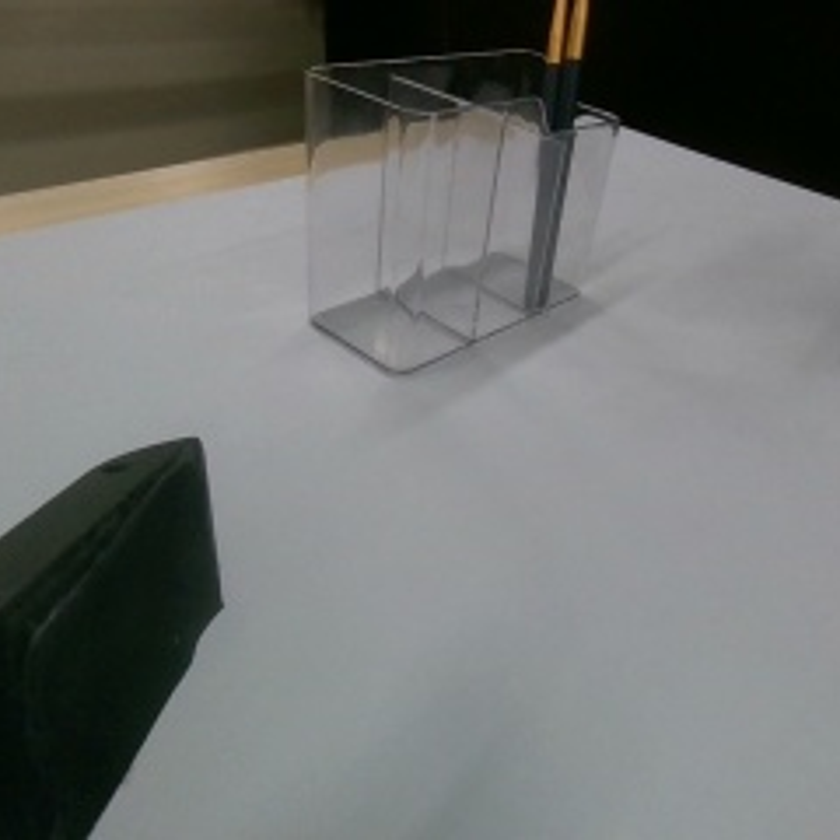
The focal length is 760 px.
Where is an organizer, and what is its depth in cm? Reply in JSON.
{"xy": [453, 190], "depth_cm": 26.5}
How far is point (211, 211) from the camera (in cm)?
40.4
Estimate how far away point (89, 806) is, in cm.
6.5
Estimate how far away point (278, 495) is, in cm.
23.7
